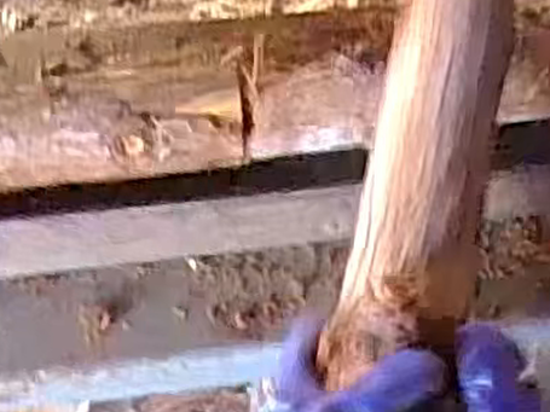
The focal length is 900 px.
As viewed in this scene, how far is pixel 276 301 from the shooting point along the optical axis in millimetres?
635

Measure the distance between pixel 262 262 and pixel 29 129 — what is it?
18.7 centimetres

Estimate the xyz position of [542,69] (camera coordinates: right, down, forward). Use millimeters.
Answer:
(202, -102, 696)

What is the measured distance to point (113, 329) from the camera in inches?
24.09

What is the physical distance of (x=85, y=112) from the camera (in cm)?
63.7

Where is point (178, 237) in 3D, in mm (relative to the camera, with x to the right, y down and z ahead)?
(-70, 24, 655)

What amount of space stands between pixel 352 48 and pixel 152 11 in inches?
62.44

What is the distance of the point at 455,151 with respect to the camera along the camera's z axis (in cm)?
54.0

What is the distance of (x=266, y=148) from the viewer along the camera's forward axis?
2.219 feet

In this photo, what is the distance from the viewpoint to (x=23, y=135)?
2.074 feet

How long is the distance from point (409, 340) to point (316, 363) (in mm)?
61

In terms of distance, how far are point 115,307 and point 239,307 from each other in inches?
3.41

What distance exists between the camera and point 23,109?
0.630 metres

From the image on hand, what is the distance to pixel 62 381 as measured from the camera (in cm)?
59.1

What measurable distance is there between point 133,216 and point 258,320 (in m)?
0.118

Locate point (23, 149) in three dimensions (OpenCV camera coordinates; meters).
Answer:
(-0.174, -0.038, 0.633)

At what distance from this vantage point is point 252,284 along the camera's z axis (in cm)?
64.3

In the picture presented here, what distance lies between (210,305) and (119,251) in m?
0.079
